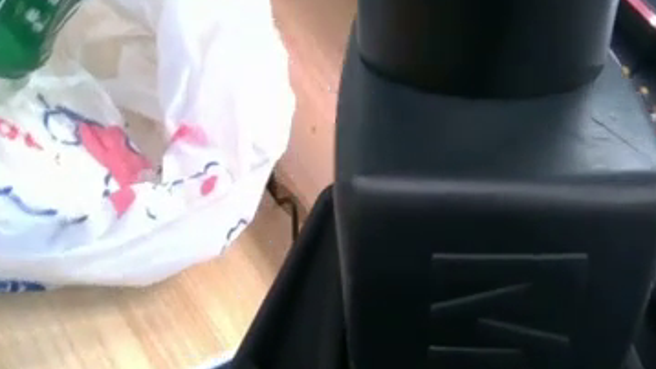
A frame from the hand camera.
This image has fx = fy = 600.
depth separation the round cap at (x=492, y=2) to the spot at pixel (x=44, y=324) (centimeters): 16.6
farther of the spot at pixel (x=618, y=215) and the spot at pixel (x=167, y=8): spot at pixel (x=167, y=8)
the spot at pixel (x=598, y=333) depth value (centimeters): 6.5
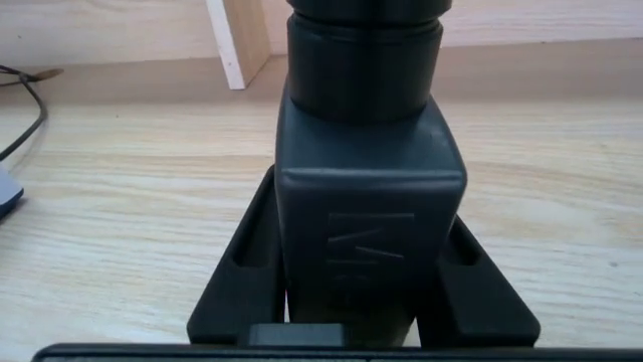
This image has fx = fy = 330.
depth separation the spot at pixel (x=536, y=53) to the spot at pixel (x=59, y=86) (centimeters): 10.9
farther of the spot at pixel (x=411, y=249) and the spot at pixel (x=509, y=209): spot at pixel (x=509, y=209)
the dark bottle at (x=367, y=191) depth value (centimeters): 6.1
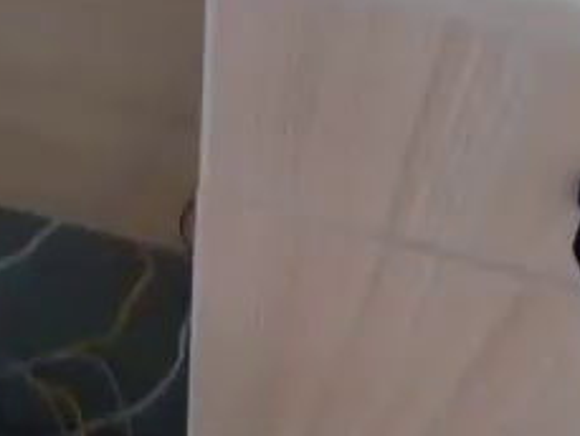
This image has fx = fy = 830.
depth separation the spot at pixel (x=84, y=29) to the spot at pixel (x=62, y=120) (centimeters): 17.1
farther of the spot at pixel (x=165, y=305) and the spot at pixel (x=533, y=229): spot at pixel (x=165, y=305)
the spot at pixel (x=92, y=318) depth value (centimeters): 124.8
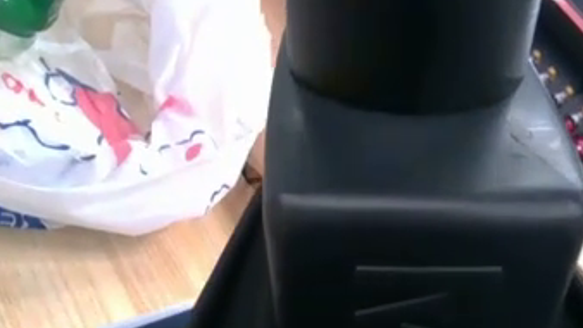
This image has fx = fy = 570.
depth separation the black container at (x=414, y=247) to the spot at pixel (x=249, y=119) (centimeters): 27.3
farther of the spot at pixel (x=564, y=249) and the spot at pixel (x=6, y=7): spot at pixel (x=6, y=7)
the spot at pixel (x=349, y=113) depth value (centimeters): 6.9
